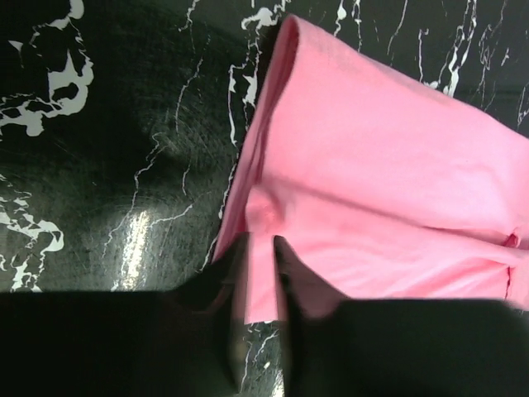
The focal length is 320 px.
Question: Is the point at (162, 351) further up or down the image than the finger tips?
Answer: Down

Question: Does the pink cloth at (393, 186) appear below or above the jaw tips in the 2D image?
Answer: Above

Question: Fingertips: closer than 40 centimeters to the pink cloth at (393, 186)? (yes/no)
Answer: Yes

